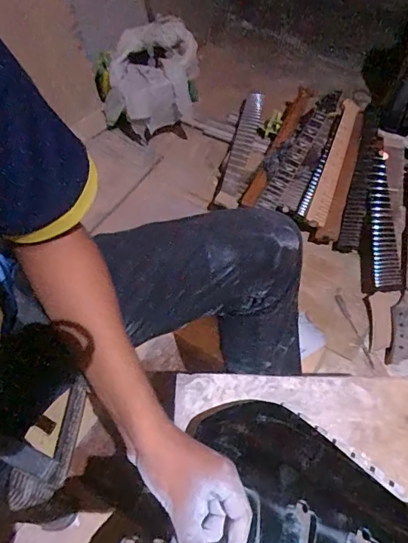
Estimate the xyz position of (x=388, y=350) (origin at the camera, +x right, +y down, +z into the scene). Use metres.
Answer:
(0.467, 0.199, 1.103)

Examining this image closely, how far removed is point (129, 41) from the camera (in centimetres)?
127.6

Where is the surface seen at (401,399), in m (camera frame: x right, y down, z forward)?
(0.302, 0.196, 0.667)

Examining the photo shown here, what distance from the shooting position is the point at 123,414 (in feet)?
1.359

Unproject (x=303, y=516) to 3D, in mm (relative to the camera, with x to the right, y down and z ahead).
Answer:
(123, 303, 539)

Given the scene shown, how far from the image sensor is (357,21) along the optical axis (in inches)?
57.14

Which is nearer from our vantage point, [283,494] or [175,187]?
[283,494]

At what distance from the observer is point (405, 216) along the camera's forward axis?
4.077 ft

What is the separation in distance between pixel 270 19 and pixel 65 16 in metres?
0.840

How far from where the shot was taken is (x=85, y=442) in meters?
1.018

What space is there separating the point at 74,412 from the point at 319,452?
1.737 feet

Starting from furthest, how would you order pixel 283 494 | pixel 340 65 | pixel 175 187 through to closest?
1. pixel 340 65
2. pixel 175 187
3. pixel 283 494

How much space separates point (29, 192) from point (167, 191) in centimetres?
104.1

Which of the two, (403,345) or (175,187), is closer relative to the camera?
(403,345)

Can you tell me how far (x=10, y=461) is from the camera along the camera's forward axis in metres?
0.464

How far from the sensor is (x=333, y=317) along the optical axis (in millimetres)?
1153

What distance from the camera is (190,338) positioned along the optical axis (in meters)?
1.119

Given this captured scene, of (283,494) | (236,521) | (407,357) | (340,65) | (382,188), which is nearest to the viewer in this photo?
(236,521)

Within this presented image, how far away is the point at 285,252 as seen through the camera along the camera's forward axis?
56.7 cm

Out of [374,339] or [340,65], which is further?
[340,65]

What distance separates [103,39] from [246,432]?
1.172m

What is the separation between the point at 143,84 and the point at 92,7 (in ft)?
0.809

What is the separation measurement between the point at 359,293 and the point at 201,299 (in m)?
0.745
